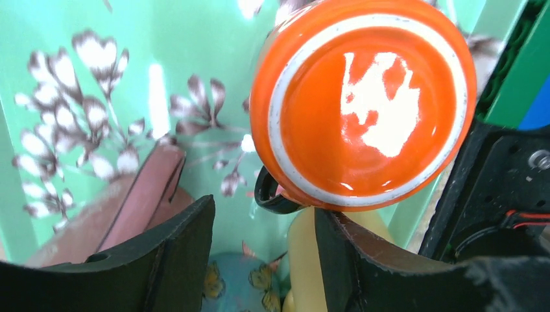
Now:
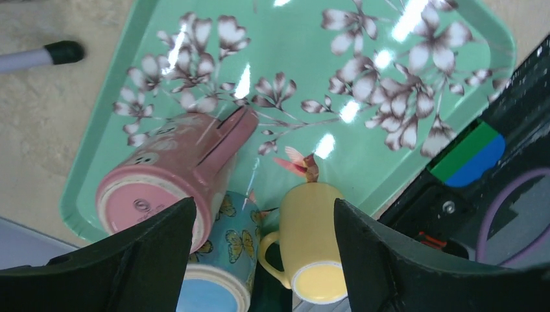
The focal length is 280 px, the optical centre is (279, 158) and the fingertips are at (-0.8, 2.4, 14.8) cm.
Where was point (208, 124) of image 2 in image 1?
[128, 190]
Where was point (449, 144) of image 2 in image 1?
[498, 64]
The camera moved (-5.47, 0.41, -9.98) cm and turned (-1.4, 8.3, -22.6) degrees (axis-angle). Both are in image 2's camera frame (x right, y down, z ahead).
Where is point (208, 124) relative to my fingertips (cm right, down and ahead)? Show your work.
In image 1: (128, 190)
Lens distortion: small
Corrected for the turn = (128, 190) rotated by (1.4, -8.3, 22.6) degrees = (72, 111)
Disparity in x = 72 - 208 = -136 px
Pixels from centre = 72 - 279 = -207 px
Depth = (focal length · move right - pixels from centre · move ahead) / disparity = (280 · (-5.47) - (-207) · (-9.98)) / (-136) = (-1531.6 - 2065.86) / (-136) = -3597.46 / (-136) = 26.5 cm
Right of the camera = (x - centre x) · depth / focal length = (208 - 279) · 26.5 / 280 = -6.7 cm
Down from the camera = (y - centre y) · depth / focal length = (124 - 158) · 26.5 / 280 = -3.2 cm
From the fingertips = (right, down, depth) - fingertips = (-6.7, -3.2, 26.5) - (-0.8, 2.4, 14.8) = (-5.9, -5.6, 11.7) cm
Would the fingertips close on that exact spot? no
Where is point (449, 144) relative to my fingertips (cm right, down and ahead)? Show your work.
In image 1: (498, 64)
Lens distortion: small
Corrected for the turn = (498, 64) rotated by (1.4, -8.3, 22.6) degrees = (458, 142)
Disparity in x = 458 - 449 = 9 px, too small to triangulate
Depth by eye ≈ 27.3 cm
Right of the camera ≈ 16.8 cm
Down from the camera ≈ -1.4 cm
From the fingertips = (right, down, depth) - fingertips = (16.8, -1.4, 27.3) - (-0.8, 2.4, 14.8) = (17.6, -3.8, 12.5) cm
Would the fingertips close on that exact spot? no
